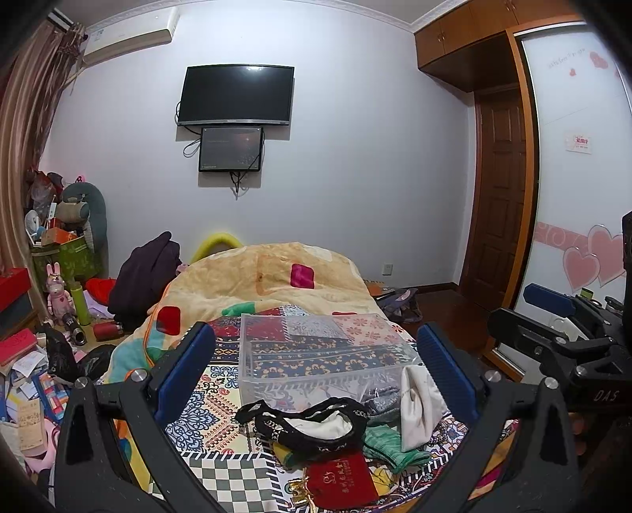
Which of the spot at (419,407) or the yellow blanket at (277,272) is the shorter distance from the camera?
The spot at (419,407)
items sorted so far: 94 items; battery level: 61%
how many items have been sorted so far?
94 items
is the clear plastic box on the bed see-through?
yes, it is
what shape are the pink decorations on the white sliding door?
they're heart-shaped.
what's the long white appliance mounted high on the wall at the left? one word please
conditioner
